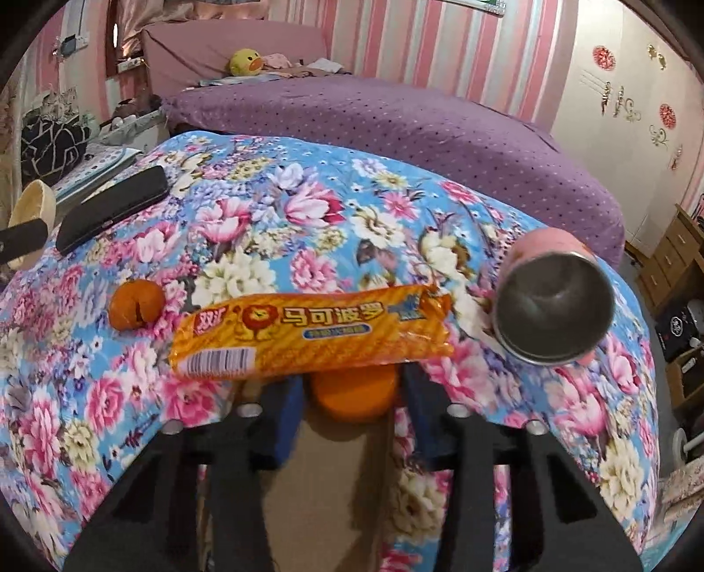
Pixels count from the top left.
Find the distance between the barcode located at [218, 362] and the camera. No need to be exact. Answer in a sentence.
The barcode located at [218, 362] lies at roughly 0.10 m from the camera.
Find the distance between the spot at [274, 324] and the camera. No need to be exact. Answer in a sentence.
The spot at [274, 324] lies at roughly 0.12 m from the camera.
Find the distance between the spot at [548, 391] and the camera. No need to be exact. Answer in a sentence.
The spot at [548, 391] lies at roughly 0.13 m from the camera.
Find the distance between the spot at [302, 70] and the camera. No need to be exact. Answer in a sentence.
The spot at [302, 70] lies at roughly 1.47 m from the camera.
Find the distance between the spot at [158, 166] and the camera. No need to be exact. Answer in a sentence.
The spot at [158, 166] lies at roughly 0.24 m from the camera.
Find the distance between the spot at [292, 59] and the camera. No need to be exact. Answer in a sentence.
The spot at [292, 59] lies at roughly 1.65 m from the camera.
